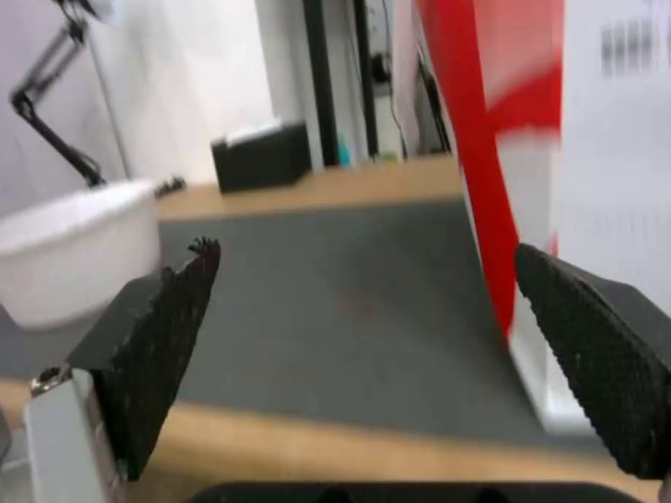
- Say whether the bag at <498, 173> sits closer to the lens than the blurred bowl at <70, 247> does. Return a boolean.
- true
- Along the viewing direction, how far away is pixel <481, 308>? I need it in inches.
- 13.5 in or so.
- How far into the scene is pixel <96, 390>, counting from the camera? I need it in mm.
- 72 mm from the camera.
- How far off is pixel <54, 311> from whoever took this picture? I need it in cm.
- I'd estimate 45.3 cm.
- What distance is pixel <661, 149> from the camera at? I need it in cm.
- Roughly 17.5 cm from the viewpoint.
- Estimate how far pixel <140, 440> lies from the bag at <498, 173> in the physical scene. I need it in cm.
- Just about 20.9 cm.
